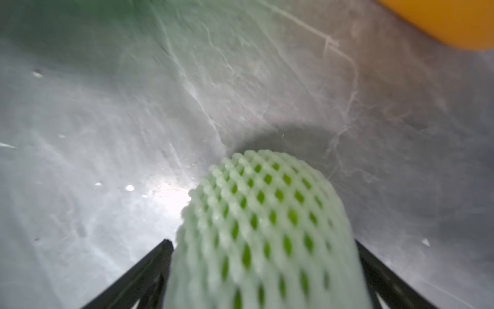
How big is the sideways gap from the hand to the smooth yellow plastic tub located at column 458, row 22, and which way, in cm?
Just about 10.5 centimetres right.

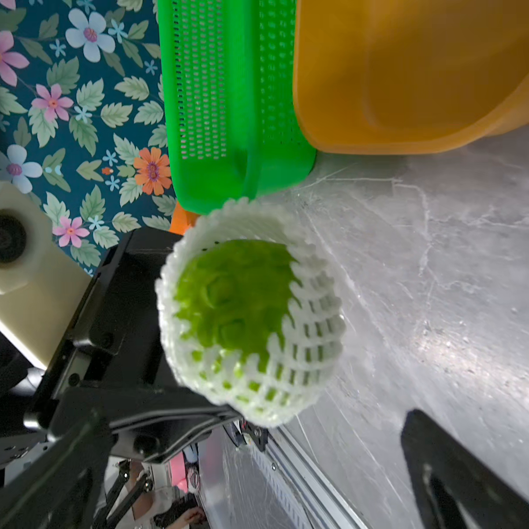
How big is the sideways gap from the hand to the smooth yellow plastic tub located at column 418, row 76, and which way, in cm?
Just about 11.8 centimetres right.

